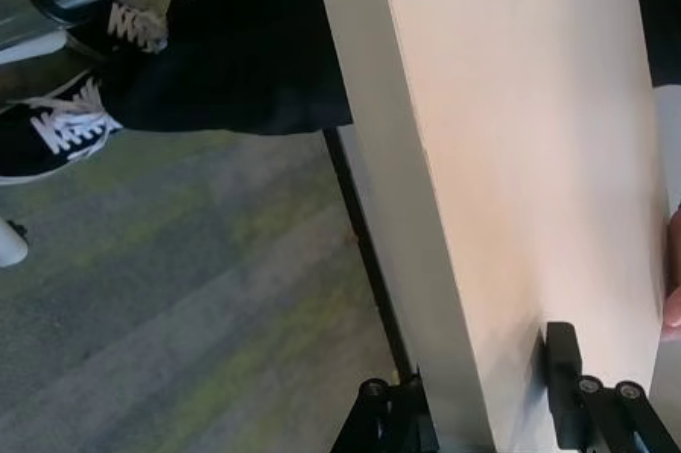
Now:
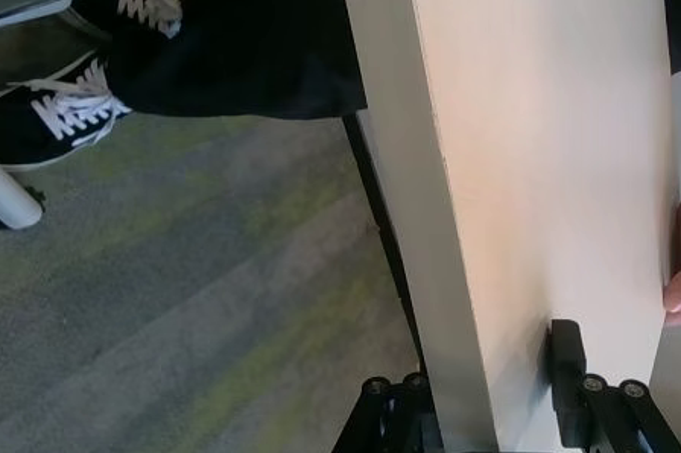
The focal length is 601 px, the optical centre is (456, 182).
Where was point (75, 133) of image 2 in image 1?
[70, 147]
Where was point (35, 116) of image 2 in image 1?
[34, 131]
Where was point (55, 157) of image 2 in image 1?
[51, 170]
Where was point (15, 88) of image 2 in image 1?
[15, 106]
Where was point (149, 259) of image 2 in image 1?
[137, 267]
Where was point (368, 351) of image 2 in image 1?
[345, 358]
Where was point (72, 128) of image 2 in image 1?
[68, 143]
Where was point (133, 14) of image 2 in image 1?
[122, 34]
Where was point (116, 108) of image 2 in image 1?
[109, 124]
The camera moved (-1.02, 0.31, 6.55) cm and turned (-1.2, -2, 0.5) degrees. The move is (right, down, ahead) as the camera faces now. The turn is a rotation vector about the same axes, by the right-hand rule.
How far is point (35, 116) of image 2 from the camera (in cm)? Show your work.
Match in image 1: (34, 131)
Lens distortion: small
Without the rotation = (34, 131) rotated by (1.2, 2, -0.5) degrees = (63, 123)
Parallax in x = 63 - 35 = 28 px
Pixels from centre = 63 - 456 = -393 px
Depth = (focal length × move right - pixels from centre × move ahead) / parallax = (601 × (-1.02) - (-393) × 6.55) / 28 = (-613.02 - (-2574.15)) / 28 = 1961.13 / 28 = 70.0 cm
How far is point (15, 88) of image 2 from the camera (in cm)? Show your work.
Match in image 1: (15, 106)
Lens distortion: small
Without the rotation = (15, 106) rotated by (1.2, 2, -0.5) degrees = (45, 99)
Parallax in x = 45 - 15 = 30 px
Pixels from centre = 45 - 456 = -411 px
Depth = (focal length × move right - pixels from centre × move ahead) / parallax = (601 × (-1.02) - (-411) × 6.55) / 30 = (-613.02 - (-2692.05)) / 30 = 2079.03 / 30 = 69.3 cm
